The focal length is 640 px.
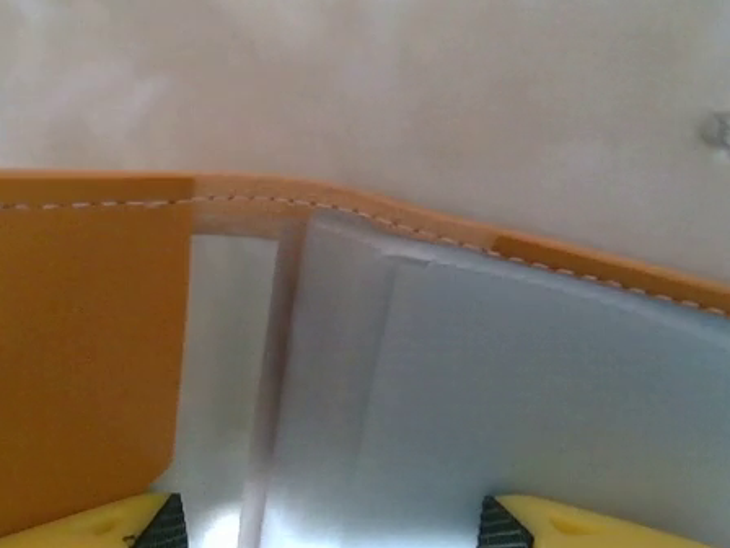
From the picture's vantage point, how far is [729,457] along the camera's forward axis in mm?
85

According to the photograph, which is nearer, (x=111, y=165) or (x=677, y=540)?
(x=677, y=540)

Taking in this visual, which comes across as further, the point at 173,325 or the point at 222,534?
the point at 222,534

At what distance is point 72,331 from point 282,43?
4.6cm

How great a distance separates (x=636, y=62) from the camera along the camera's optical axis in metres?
0.07

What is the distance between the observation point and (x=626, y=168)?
0.08 m

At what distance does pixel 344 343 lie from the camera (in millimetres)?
92

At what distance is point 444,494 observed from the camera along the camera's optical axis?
9.6 centimetres

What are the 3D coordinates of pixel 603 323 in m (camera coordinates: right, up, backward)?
(0.030, -0.006, -0.083)

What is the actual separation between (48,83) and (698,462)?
0.11m

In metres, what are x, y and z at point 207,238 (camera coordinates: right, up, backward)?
(-0.023, 0.005, -0.093)

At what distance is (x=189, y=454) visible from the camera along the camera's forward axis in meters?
0.11

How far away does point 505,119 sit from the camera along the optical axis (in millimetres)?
81

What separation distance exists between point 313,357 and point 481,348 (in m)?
0.03

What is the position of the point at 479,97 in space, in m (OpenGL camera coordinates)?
(0.014, 0.022, -0.080)

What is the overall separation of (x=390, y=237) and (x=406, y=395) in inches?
0.90

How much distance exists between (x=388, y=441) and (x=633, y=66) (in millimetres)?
59

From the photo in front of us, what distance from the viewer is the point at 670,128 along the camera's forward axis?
0.08m

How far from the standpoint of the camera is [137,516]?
0.259 feet

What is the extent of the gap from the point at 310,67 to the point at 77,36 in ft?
0.12

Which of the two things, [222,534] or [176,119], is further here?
[222,534]
